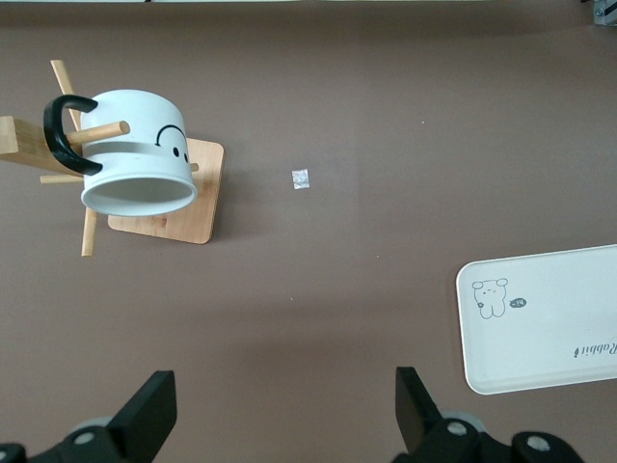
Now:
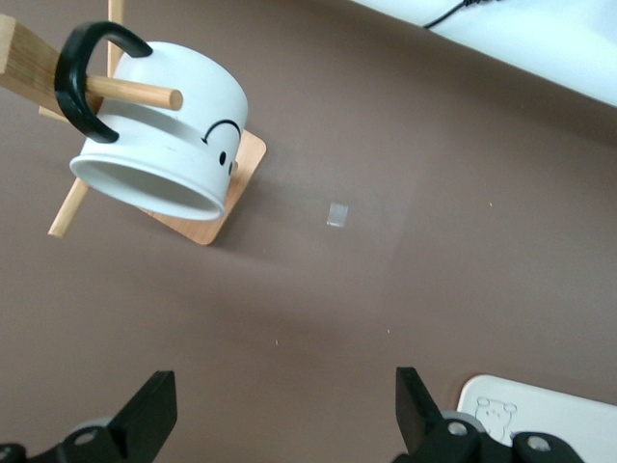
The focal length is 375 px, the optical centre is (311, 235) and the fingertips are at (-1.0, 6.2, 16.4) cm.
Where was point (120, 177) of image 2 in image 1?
[115, 194]
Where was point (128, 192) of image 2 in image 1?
[126, 206]
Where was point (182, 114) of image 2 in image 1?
[135, 134]
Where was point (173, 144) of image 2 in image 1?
[137, 155]
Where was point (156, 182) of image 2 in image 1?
[140, 188]
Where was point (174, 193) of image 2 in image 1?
[156, 192]
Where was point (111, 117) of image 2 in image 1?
[92, 156]
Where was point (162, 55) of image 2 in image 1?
[105, 102]
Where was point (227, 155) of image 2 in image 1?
[178, 149]
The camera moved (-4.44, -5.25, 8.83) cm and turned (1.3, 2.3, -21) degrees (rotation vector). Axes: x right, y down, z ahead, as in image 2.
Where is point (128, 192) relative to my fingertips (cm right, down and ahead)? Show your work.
Same point in image 1: (126, 206)
Lens distortion: small
Without the rotation = (126, 206) rotated by (-1.3, -2.3, 21) degrees = (130, 146)
Parallax in y = 146 - 192 = -46 px
Pixels from centre = 146 - 235 = -89 px
Depth = (focal length * move down - pixels from centre * move ahead) / parallax = (375 * (-5.25) - (-89) * 8.83) / (-46) = (-1968.75 - (-785.87)) / (-46) = -1182.88 / (-46) = 25.7 cm
Right of the camera = (x - centre x) * depth / focal length = (128 - 311) * 25.7 / 375 = -12.5 cm
Down from the camera = (y - centre y) * depth / focal length = (192 - 235) * 25.7 / 375 = -2.9 cm
Offset = (right, down, depth) - fingertips = (-12.5, -2.9, 25.7) - (-1.0, 6.2, 16.4) = (-11.5, -9.1, 9.3) cm
Between the fingers? no
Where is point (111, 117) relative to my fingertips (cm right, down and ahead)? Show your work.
Same point in image 1: (92, 156)
Lens distortion: small
Without the rotation = (92, 156) rotated by (-1.3, -2.3, 21) degrees = (116, 86)
Parallax in y = 86 - 117 = -31 px
Pixels from centre = 86 - 235 = -149 px
Depth = (focal length * move down - pixels from centre * move ahead) / parallax = (375 * (-5.25) - (-149) * 8.83) / (-31) = (-1968.75 - (-1315.67)) / (-31) = -653.08 / (-31) = 21.1 cm
Right of the camera = (x - centre x) * depth / focal length = (111 - 311) * 21.1 / 375 = -11.3 cm
Down from the camera = (y - centre y) * depth / focal length = (117 - 235) * 21.1 / 375 = -6.6 cm
Offset = (right, down, depth) - fingertips = (-11.3, -6.6, 21.1) - (-1.0, 6.2, 16.4) = (-10.3, -12.8, 4.7) cm
Between the fingers? no
